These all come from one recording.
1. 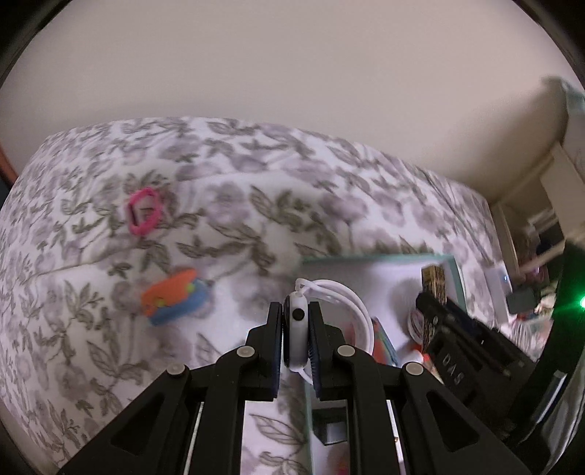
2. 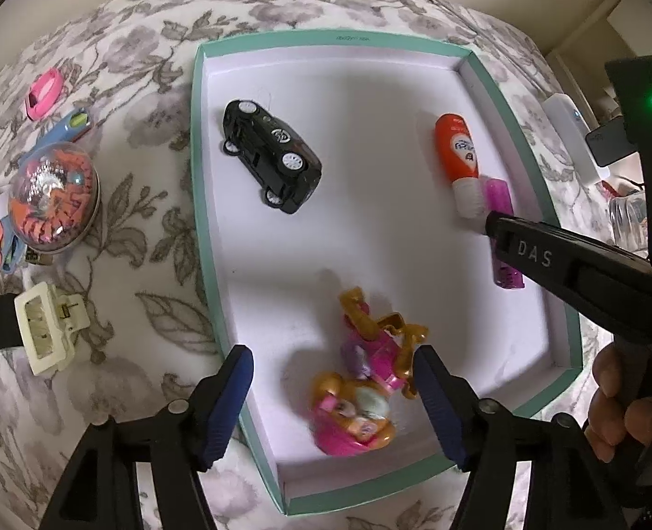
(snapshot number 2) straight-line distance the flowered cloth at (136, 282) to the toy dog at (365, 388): 5.4 inches
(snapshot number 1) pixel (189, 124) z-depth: 12.9 inches
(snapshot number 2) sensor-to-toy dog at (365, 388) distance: 4.7 inches
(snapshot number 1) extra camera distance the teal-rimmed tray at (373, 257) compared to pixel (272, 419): 2.3 inches
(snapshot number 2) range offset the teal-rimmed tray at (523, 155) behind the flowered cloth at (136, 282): 1.3 inches
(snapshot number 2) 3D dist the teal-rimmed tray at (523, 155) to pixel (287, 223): 7.4 inches
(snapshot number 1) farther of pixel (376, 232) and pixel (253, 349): pixel (376, 232)
